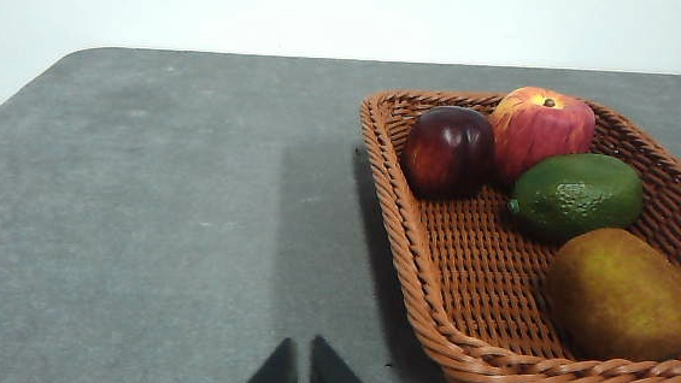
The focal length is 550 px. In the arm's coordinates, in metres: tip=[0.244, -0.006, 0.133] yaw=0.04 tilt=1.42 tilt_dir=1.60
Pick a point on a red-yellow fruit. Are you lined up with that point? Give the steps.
Red-yellow fruit: at (542, 129)
Spot straight below the gripper: below the image
Offset right in the image ~ 0.156 m
Offset up in the image ~ 0.251 m
Image right, in the arm's axes = (cos(yaw), sin(yaw)) = (cos(0.04), sin(0.04)) = (0.999, 0.040)
Image up, in the arm's axes = (-sin(yaw), cos(yaw)) = (-0.040, 0.999)
Move = offset right * image right + offset up * image up = 0.156 * (0.999, 0.040) + 0.251 * (-0.040, 0.999) = (0.146, 0.257) m
New position = tip + move = (0.244, -0.006) + (0.146, 0.257) = (0.390, 0.251) m
Distance to move = sqrt(0.146**2 + 0.257**2) = 0.296 m
Lined up (within 0.02 m)? 0.296 >= 0.02, so no
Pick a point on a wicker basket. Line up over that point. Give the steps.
Wicker basket: at (427, 281)
Spot straight below the gripper: below the image
Offset right in the image ~ 0.052 m
Offset up in the image ~ 0.096 m
Image right, in the arm's axes = (cos(yaw), sin(yaw)) = (cos(0.04), sin(0.04)) = (0.999, 0.040)
Image up, in the arm's axes = (-sin(yaw), cos(yaw)) = (-0.040, 0.999)
Move = offset right * image right + offset up * image up = 0.052 * (0.999, 0.040) + 0.096 * (-0.040, 0.999) = (0.048, 0.098) m
New position = tip + move = (0.244, -0.006) + (0.048, 0.098) = (0.292, 0.092) m
Distance to move = sqrt(0.048**2 + 0.098**2) = 0.109 m
Lined up before the move (within 0.02 m)? 0.109 >= 0.02, so no
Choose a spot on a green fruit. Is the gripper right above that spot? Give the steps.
Green fruit: at (576, 193)
Spot straight below the gripper: below the image
Offset right in the image ~ 0.161 m
Offset up in the image ~ 0.197 m
Image right, in the arm's axes = (cos(yaw), sin(yaw)) = (cos(0.04), sin(0.04)) = (0.999, 0.040)
Image up, in the arm's axes = (-sin(yaw), cos(yaw)) = (-0.040, 0.999)
Move = offset right * image right + offset up * image up = 0.161 * (0.999, 0.040) + 0.197 * (-0.040, 0.999) = (0.153, 0.203) m
New position = tip + move = (0.244, -0.006) + (0.153, 0.203) = (0.397, 0.197) m
Distance to move = sqrt(0.153**2 + 0.203**2) = 0.254 m
Lined up (within 0.02 m)? 0.254 >= 0.02, so no
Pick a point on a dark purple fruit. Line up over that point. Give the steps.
Dark purple fruit: at (446, 149)
Spot straight below the gripper: below the image
Offset right in the image ~ 0.095 m
Offset up in the image ~ 0.246 m
Image right, in the arm's axes = (cos(yaw), sin(yaw)) = (cos(0.04), sin(0.04)) = (0.999, 0.040)
Image up, in the arm's axes = (-sin(yaw), cos(yaw)) = (-0.040, 0.999)
Move = offset right * image right + offset up * image up = 0.095 * (0.999, 0.040) + 0.246 * (-0.040, 0.999) = (0.085, 0.250) m
New position = tip + move = (0.244, -0.006) + (0.085, 0.250) = (0.329, 0.244) m
Distance to move = sqrt(0.085**2 + 0.250**2) = 0.264 m
Lined up before the move (within 0.02 m)? 0.264 >= 0.02, so no
